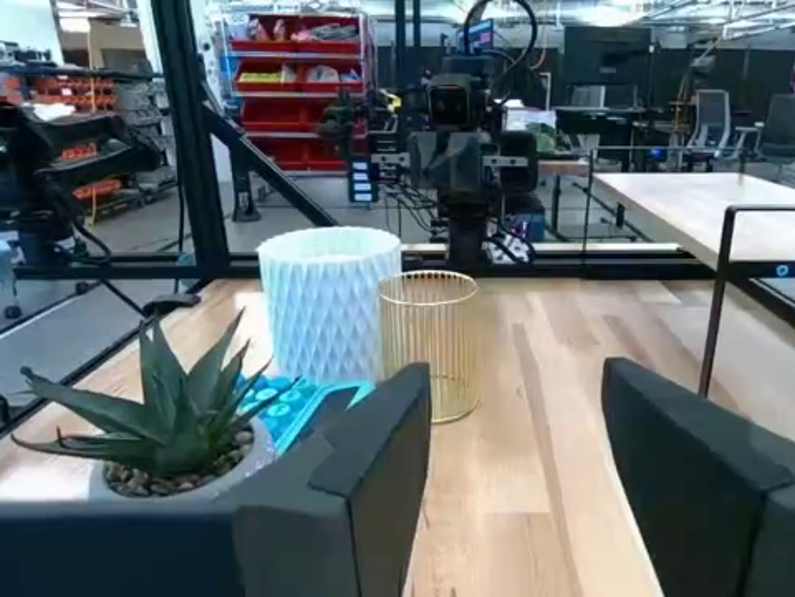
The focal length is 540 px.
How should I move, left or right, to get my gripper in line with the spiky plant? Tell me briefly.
Left, no doubt.
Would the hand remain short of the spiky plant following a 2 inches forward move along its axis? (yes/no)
Yes.
